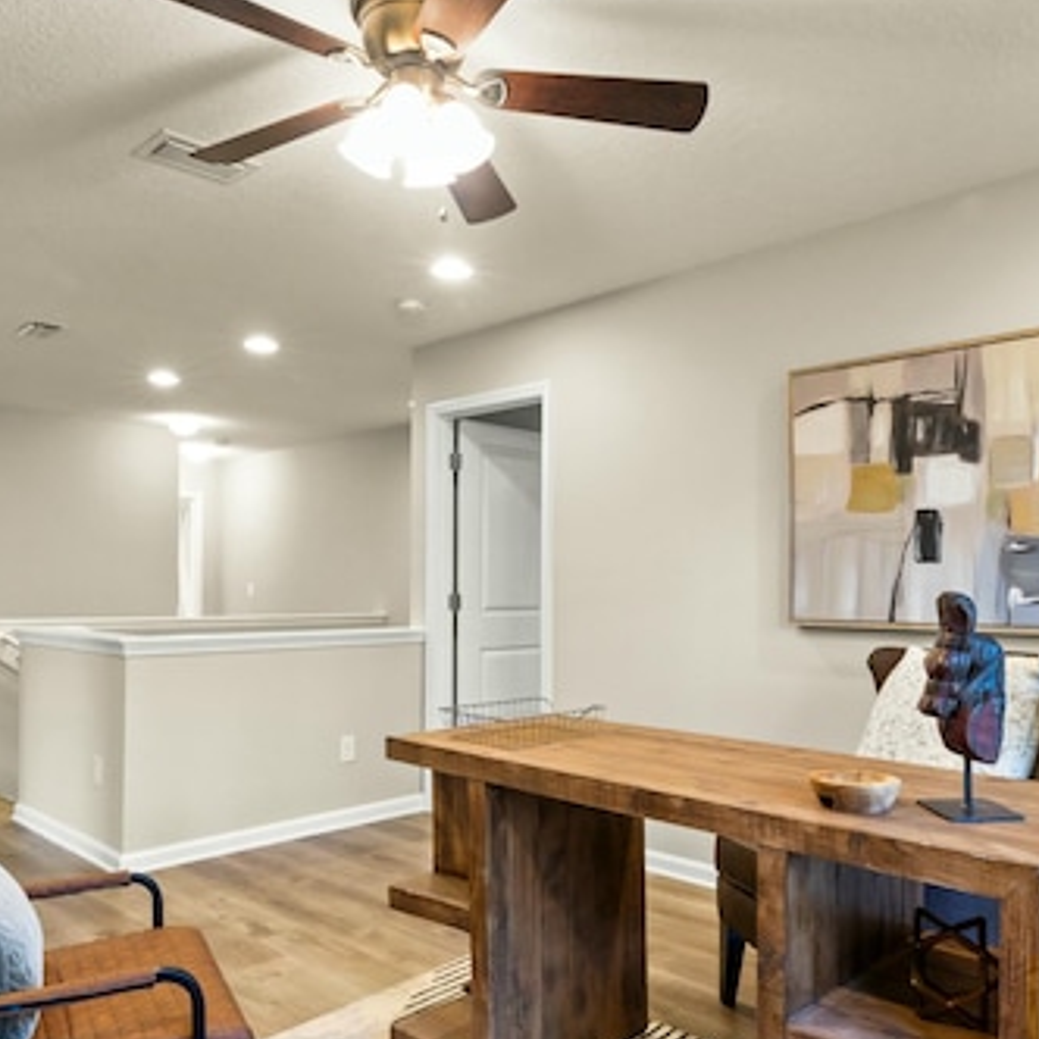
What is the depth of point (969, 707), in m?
1.505
